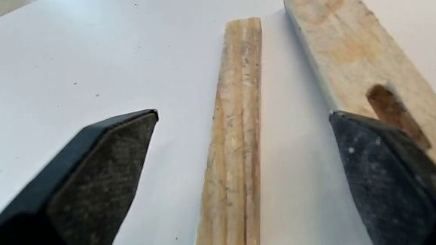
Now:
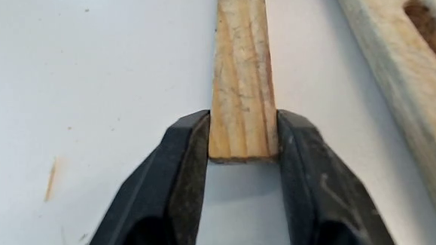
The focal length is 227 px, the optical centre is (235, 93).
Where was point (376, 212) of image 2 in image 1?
on the gripper
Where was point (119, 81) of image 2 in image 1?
hidden
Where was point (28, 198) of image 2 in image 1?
out of view
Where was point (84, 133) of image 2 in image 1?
hidden
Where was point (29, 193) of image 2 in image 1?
out of view
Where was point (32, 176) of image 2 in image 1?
out of view
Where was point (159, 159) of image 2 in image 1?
on the gripper
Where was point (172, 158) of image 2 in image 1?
on the gripper
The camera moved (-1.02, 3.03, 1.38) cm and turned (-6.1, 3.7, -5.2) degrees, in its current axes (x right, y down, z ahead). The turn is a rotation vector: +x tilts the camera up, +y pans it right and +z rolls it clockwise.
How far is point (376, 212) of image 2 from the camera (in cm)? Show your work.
In image 1: it moves with the camera, so can't triangulate
Depth: about 5.6 cm
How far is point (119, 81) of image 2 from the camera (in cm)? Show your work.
In image 1: hidden, so can't triangulate
Depth: about 12.3 cm
